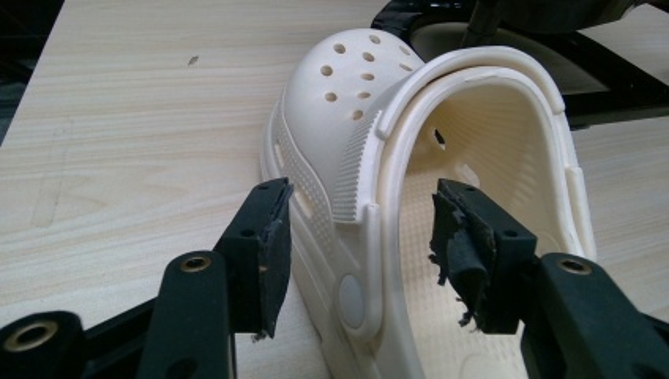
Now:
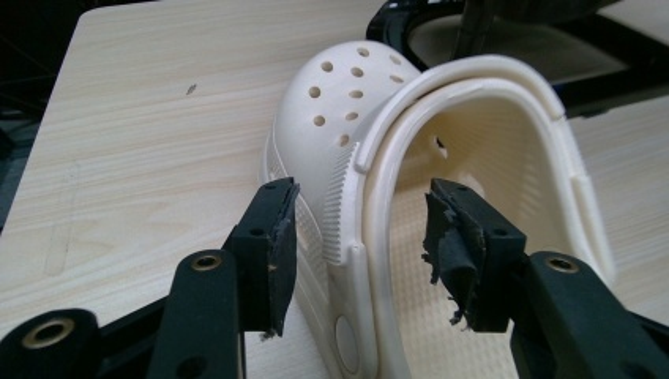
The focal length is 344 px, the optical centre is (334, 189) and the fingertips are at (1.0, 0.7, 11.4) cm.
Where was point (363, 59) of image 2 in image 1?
[375, 45]
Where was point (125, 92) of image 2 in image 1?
[124, 55]
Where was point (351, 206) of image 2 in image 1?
[370, 168]
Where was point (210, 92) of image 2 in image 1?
[212, 65]
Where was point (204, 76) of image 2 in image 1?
[207, 49]
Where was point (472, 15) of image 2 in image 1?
[482, 14]
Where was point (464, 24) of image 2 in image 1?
[473, 23]
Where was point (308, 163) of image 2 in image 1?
[320, 134]
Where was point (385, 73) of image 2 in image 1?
[395, 61]
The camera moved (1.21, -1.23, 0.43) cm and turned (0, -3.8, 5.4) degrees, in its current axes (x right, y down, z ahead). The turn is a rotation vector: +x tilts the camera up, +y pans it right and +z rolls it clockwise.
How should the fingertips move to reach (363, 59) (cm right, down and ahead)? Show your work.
Same point in image 1: (375, 45)
Lens distortion: small
Corrected for the turn = (375, 45) rotated by (0, 3.8, -5.4) degrees = (384, 39)
Shift in x = 384 - 363 = 21 px
Pixels from centre = 384 - 334 = 50 px
Depth = (focal length * move right - pixels from centre * move ahead) / shift = (344 * 1.21 - 50 * 0.43) / 21 = (416.24 - 21.5) / 21 = 394.74 / 21 = 18.8 cm
Right of the camera = (x - centre x) * depth / focal length = (363 - 334) * 18.8 / 344 = 1.6 cm
Down from the camera = (y - centre y) * depth / focal length = (59 - 189) * 18.8 / 344 = -7.1 cm
From the fingertips = (right, down, depth) - fingertips = (1.6, -7.1, 18.8) - (1.0, 0.7, 11.4) = (0.6, -7.8, 7.4) cm
Between the fingers? no
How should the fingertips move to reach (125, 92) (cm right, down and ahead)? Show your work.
Same point in image 1: (124, 55)
Lens distortion: small
Corrected for the turn = (124, 55) rotated by (0, 3.8, -5.4) degrees = (143, 79)
Shift in x = 143 - 125 = 18 px
Pixels from centre = 143 - 334 = -191 px
Depth = (focal length * move right - pixels from centre * move ahead) / shift = (344 * 1.21 - (-191) * 0.43) / 18 = (416.24 - (-82.13)) / 18 = 498.37 / 18 = 27.7 cm
Right of the camera ≈ -17.0 cm
Down from the camera ≈ -7.9 cm
From the fingertips = (right, down, depth) - fingertips = (-17.0, -7.9, 27.7) - (1.0, 0.7, 11.4) = (-18.0, -8.6, 16.3) cm
Between the fingers? no
